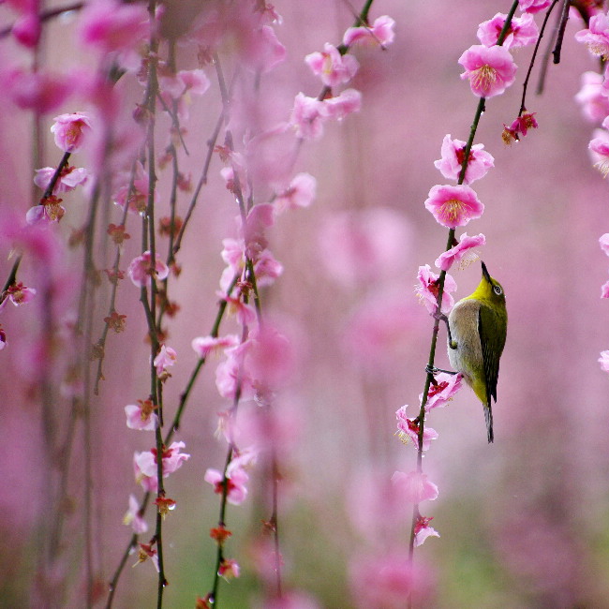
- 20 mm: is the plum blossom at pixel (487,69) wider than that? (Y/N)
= Y
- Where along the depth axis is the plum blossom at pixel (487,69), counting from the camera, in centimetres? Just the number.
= 69.0
